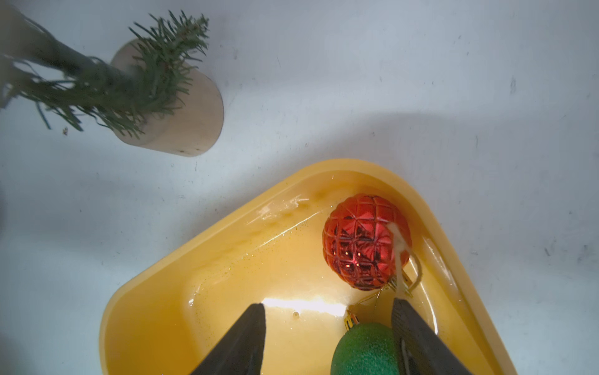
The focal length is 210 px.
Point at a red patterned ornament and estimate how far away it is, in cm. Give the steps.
Location: (365, 241)
Endpoints: (343, 280), (385, 199)
Apparent size = √((385 − 343)² + (280 − 199)²) = 91 px
Physical size ≈ 5.2 cm
Distance from the camera = focal length × physical size ÷ apparent size = 210 × 5.2 ÷ 91 = 12.0 cm
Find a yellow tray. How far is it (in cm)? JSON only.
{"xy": [163, 292], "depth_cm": 17.1}
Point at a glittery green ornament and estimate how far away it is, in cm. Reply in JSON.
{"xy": [365, 350], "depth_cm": 12.8}
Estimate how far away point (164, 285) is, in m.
0.165
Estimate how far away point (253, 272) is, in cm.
18.4
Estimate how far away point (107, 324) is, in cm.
13.9
